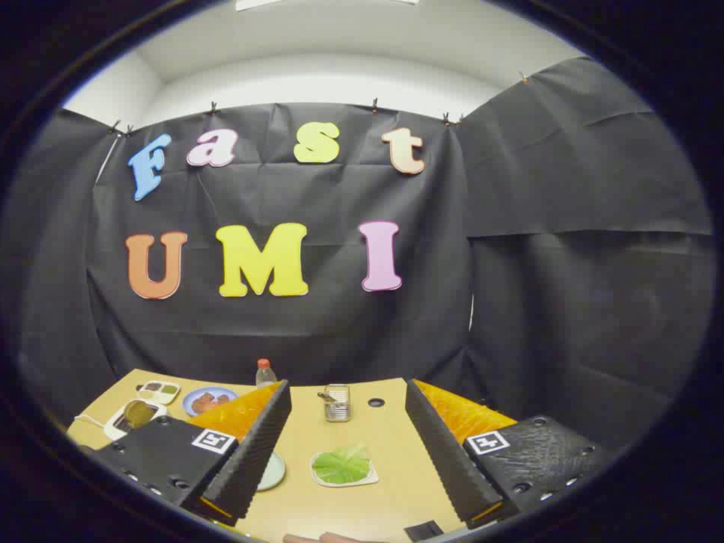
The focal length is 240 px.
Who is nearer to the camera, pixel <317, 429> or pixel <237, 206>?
Pixel <317, 429>.
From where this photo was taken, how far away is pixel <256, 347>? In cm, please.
Around 85.3 cm.
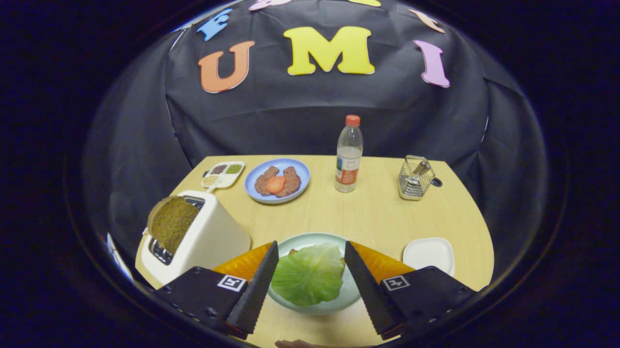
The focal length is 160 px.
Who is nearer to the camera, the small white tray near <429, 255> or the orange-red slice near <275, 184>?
The small white tray.
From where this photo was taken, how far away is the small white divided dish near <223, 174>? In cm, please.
Around 49.9 cm.
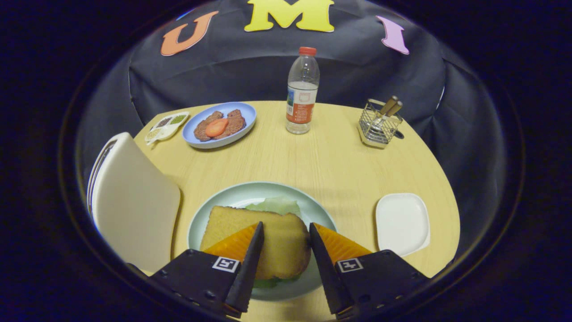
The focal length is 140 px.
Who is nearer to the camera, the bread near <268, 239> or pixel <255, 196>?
The bread near <268, 239>.
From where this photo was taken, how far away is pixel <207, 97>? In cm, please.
Around 51.7 cm.
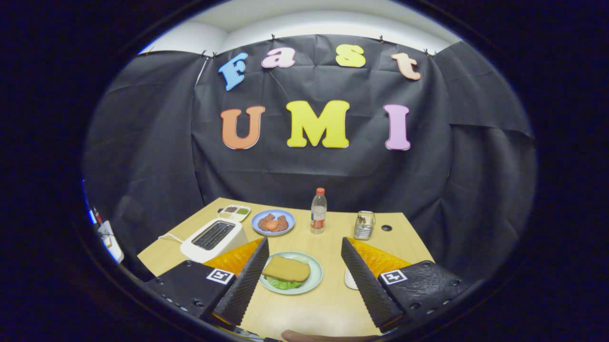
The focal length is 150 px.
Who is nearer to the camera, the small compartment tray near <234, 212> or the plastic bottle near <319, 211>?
The plastic bottle.
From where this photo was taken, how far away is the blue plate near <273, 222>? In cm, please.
Around 64.3 cm.
